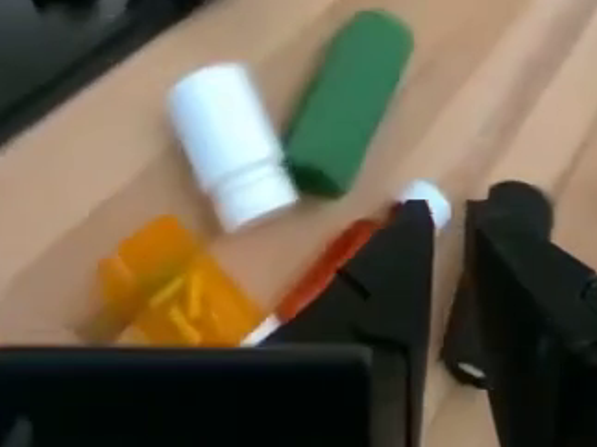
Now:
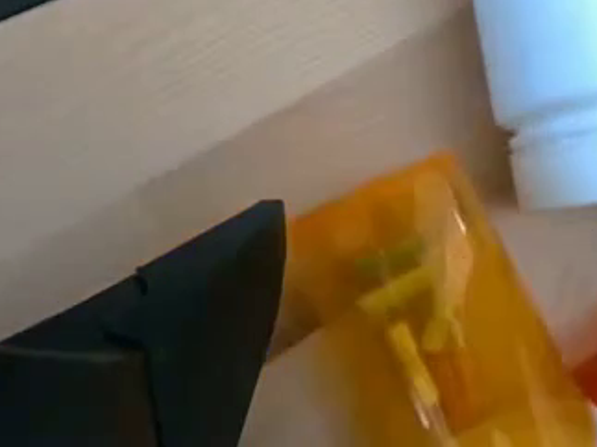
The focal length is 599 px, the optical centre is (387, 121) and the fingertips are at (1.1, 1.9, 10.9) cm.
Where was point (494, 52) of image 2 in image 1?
[191, 159]
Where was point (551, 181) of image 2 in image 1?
[231, 214]
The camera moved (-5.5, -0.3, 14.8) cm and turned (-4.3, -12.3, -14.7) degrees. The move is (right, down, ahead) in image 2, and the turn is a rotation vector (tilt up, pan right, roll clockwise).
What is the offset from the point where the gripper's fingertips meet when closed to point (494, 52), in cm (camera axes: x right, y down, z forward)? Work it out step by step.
Same point in image 1: (191, 159)
Lens distortion: small
Without the rotation = (191, 159) rotated by (4.3, 12.3, 14.7) degrees = (327, 81)
Shift in x = 327 - 494 = -167 px
Pixels from centre = 327 - 387 = -60 px
Depth = (focal length * move right - pixels from centre * move ahead) / shift = (599 * (-5.5) - (-60) * 14.8) / (-167) = (-3294.5 - (-888)) / (-167) = -2406.5 / (-167) = 14.4 cm
Right of the camera = (x - centre x) * depth / focal length = (494 - 387) * 14.4 / 599 = 2.6 cm
Down from the camera = (y - centre y) * depth / focal length = (52 - 121) * 14.4 / 599 = -1.7 cm
Offset = (right, down, depth) - fingertips = (2.6, -1.7, 14.4) - (1.1, 1.9, 10.9) = (1.5, -3.6, 3.5) cm
Between the fingers? no
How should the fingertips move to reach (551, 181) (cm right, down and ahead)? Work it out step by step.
Same point in image 1: (231, 214)
Lens distortion: small
Without the rotation = (231, 214) rotated by (4.3, 12.3, 14.7) degrees = (350, 142)
Shift in x = 350 - 551 = -201 px
Pixels from centre = 350 - 387 = -37 px
Depth = (focal length * move right - pixels from centre * move ahead) / shift = (599 * (-5.5) - (-37) * 14.8) / (-201) = (-3294.5 - (-547.6)) / (-201) = -2746.9 / (-201) = 13.7 cm
Right of the camera = (x - centre x) * depth / focal length = (551 - 387) * 13.7 / 599 = 3.8 cm
Down from the camera = (y - centre y) * depth / focal length = (181 - 121) * 13.7 / 599 = 1.4 cm
Offset = (right, down, depth) - fingertips = (3.8, 1.4, 13.7) - (1.1, 1.9, 10.9) = (2.7, -0.5, 2.8) cm
Between the fingers? no
